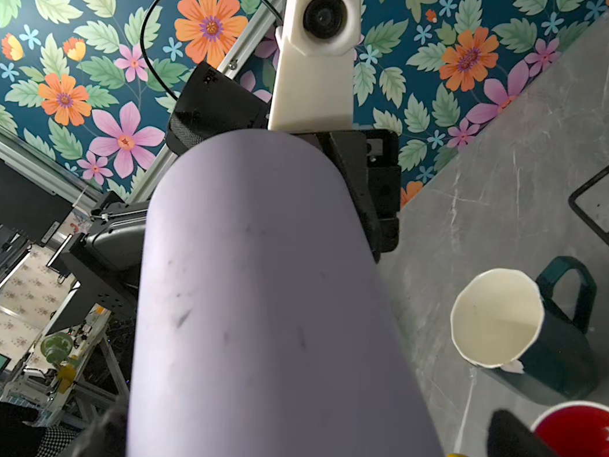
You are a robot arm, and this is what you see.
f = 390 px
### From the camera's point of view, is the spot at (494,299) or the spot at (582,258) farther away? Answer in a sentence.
Ranking the spot at (582,258) and the spot at (494,299) by depth, the farther comes out as the spot at (582,258).

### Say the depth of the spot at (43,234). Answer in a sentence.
From the viewpoint of this photo, the spot at (43,234) is 880 millimetres away.

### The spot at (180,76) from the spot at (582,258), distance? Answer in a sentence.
A string stretched from the spot at (180,76) to the spot at (582,258) would measure 636 millimetres.

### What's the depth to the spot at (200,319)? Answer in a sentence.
In this image, the depth of the spot at (200,319) is roughly 83 millimetres.

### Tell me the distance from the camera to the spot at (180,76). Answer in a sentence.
Relative to the camera, the spot at (180,76) sits at a depth of 672 millimetres.

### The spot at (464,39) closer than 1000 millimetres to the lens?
yes

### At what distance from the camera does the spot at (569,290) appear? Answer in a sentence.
Seen from the camera, the spot at (569,290) lies at a depth of 412 millimetres.

